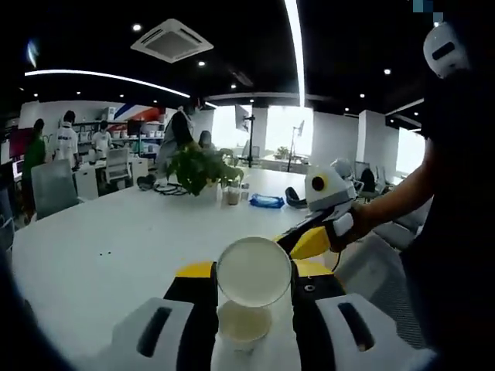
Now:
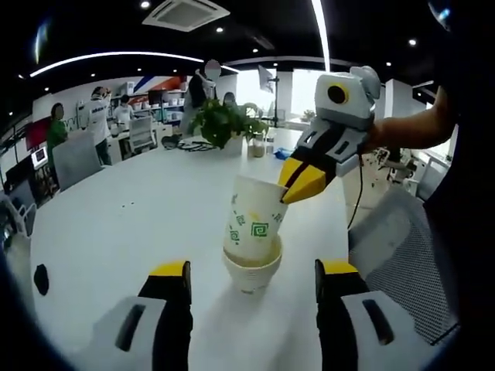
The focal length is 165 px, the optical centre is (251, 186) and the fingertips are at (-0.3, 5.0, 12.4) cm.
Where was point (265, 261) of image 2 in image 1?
[254, 334]
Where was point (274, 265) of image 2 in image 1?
[260, 337]
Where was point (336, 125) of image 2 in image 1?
[318, 210]
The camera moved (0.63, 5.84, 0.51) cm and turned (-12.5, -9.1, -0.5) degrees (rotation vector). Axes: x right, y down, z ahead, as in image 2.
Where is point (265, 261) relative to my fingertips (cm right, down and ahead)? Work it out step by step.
Same point in image 1: (254, 334)
Lens distortion: too large to triangulate
Estimated depth ≈ 18.1 cm
Right of the camera ≈ 1.6 cm
Down from the camera ≈ 9.0 cm
From the fingertips = (right, down, depth) - fingertips = (1.6, 9.0, 18.1) - (-0.3, 5.0, 12.4) = (1.9, 4.0, 5.7) cm
Between the fingers? no
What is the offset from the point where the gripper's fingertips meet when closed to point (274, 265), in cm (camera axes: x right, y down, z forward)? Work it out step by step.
Same point in image 1: (260, 337)
Lens distortion: too large to triangulate
Estimated depth ≈ 17.3 cm
Right of the camera ≈ 2.7 cm
Down from the camera ≈ 9.2 cm
From the fingertips = (right, down, depth) - fingertips = (2.7, 9.2, 17.3) - (-0.3, 5.0, 12.4) = (3.0, 4.2, 4.9) cm
Between the fingers? no
